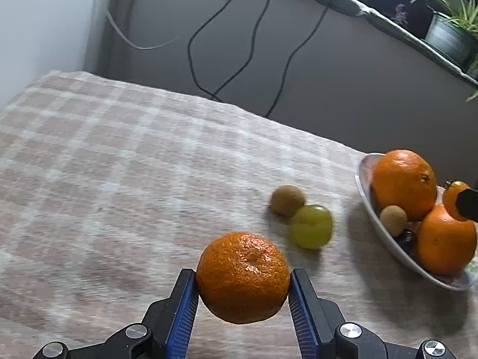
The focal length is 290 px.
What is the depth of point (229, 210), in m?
0.218
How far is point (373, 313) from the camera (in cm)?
19.1
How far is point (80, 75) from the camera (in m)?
0.280
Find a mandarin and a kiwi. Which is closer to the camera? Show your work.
Mandarin: at (242, 275), depth: about 10.4 cm
Kiwi: at (287, 200), depth: about 22.0 cm
Depths: 10.4 < 22.0
Answer: mandarin
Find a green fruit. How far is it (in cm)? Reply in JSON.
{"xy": [310, 226], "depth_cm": 20.1}
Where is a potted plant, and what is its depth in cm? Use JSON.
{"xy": [455, 31], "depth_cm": 48.9}
